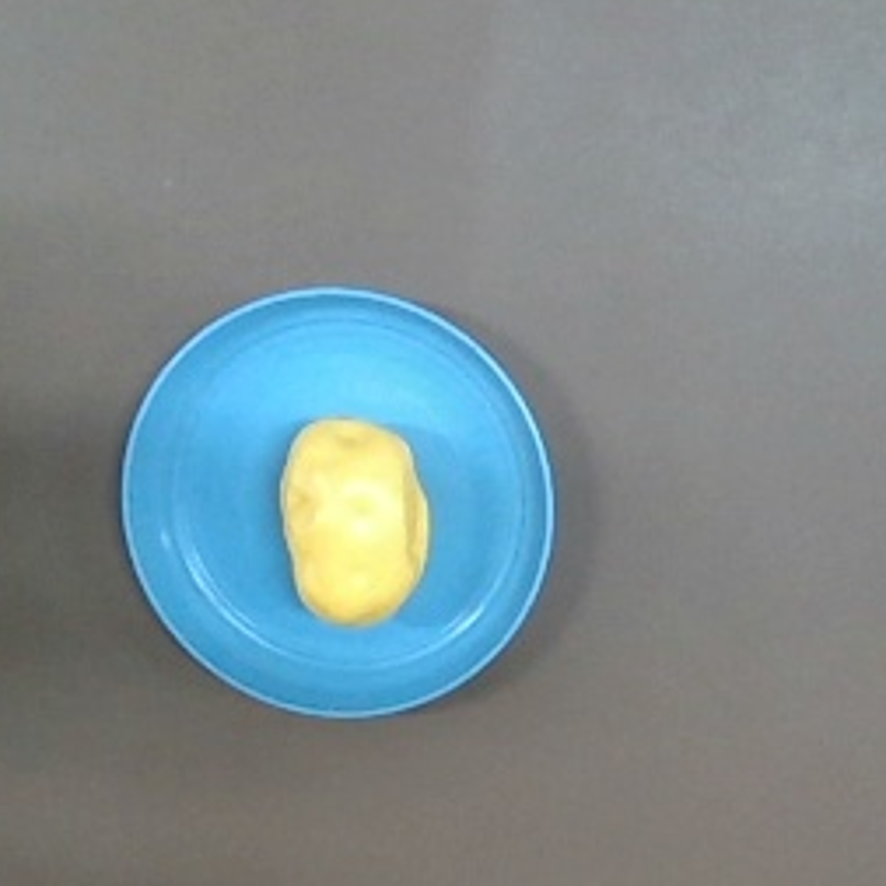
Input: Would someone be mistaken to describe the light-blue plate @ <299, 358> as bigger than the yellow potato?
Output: No
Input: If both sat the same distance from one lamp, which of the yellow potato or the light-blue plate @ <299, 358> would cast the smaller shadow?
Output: The yellow potato
